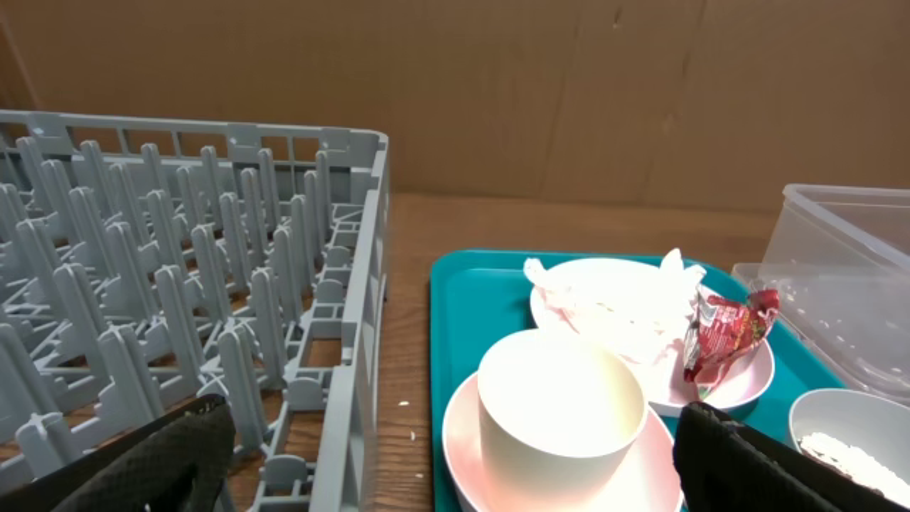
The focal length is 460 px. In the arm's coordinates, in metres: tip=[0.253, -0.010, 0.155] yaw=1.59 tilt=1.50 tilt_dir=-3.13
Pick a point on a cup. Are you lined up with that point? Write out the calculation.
Cup: pixel (558, 406)
Going straight down, the gripper lands: below the picture
Offset right in the picture ≈ 0.057 m
Offset up in the picture ≈ 0.086 m
Picture right, in the arm's axes = (cos(yaw), sin(yaw)) = (cos(1.59), sin(1.59)) = (-0.019, 1.000)
Picture up, in the arm's axes = (-sin(yaw), cos(yaw)) = (-1.000, -0.019)
Move = offset right * picture right + offset up * picture up = 0.057 * (-0.019, 1.000) + 0.086 * (-1.000, -0.019) = (-0.087, 0.055) m
Target = tip + move = (0.253, -0.010) + (-0.087, 0.055) = (0.166, 0.045) m
Length of the move = sqrt((-0.087)^2 + 0.055^2) = 0.103 m
Lined up (within 0.02 m)? 0.103 >= 0.02, so no
